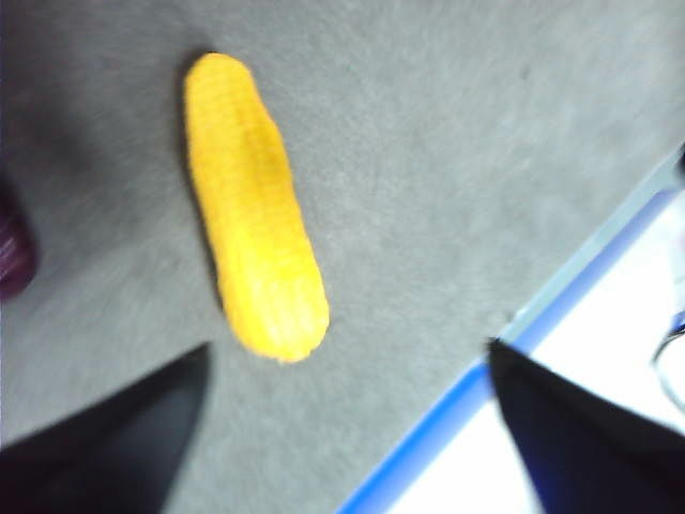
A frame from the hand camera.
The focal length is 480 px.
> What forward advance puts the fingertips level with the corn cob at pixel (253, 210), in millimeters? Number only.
82
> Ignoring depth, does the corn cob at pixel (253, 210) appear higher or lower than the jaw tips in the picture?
higher
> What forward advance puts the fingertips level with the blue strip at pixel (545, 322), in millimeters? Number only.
184
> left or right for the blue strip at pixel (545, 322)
right
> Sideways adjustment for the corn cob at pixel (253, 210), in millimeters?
left 41
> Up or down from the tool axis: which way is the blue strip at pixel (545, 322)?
down
